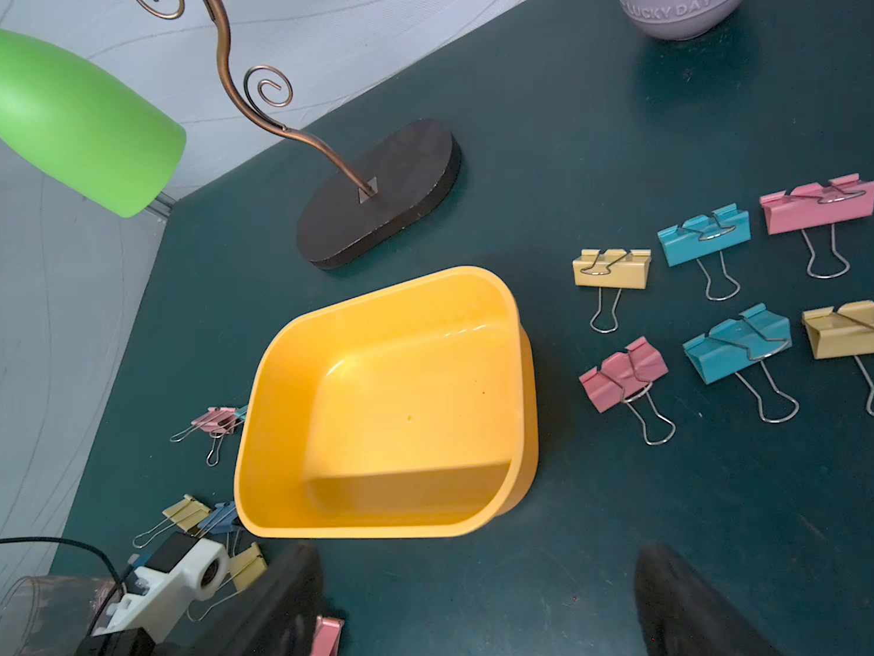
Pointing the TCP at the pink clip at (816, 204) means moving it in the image up.
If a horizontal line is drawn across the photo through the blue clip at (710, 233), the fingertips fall below it.
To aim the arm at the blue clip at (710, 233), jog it 17 centimetres right and 3 centimetres up.
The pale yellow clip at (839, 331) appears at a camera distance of 23 centimetres.
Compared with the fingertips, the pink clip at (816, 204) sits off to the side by 23 centimetres right.
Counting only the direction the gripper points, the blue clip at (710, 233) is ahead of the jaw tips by 22 centimetres.
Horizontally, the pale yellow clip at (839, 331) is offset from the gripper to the right.
